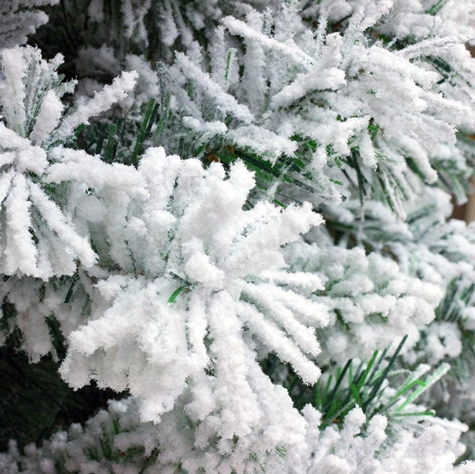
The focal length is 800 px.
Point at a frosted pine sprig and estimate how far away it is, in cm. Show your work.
Location: (199, 295)
Opposite edges: (158, 419), (239, 165)
Size in the image = sqrt((239 - 158)^2 + (419 - 165)^2) = 267 px
Physical size: about 8.0 cm
Depth = focal length * physical size / size in the image = 800 * 8.0 / 267 = 24.0 cm
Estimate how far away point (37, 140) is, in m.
0.262
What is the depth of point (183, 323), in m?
0.234
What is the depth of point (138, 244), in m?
0.257
